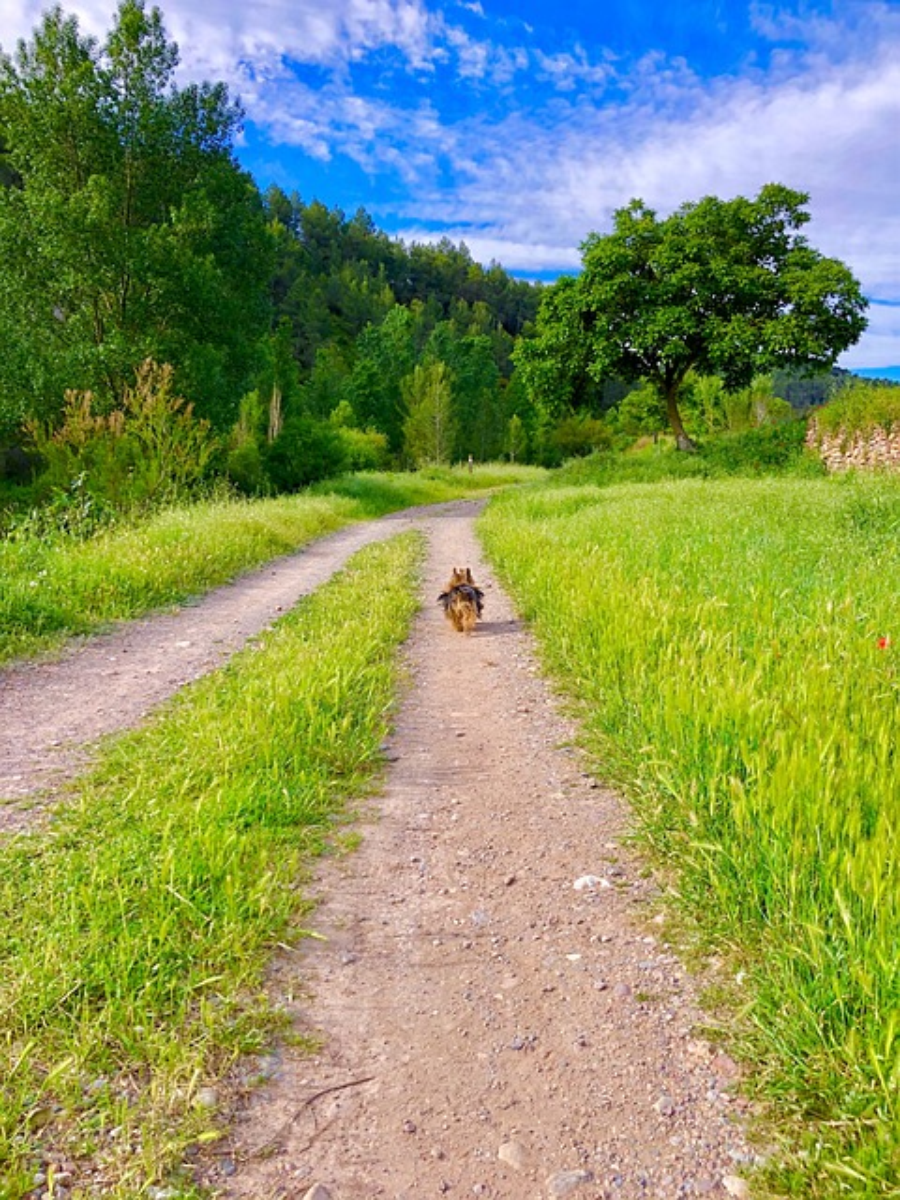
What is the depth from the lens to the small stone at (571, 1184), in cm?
165.8
